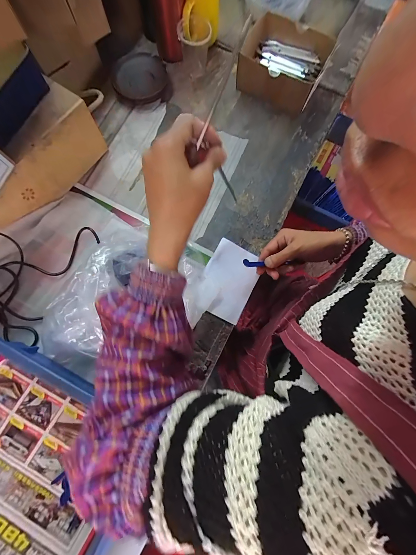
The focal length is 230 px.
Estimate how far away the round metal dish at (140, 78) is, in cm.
48.9
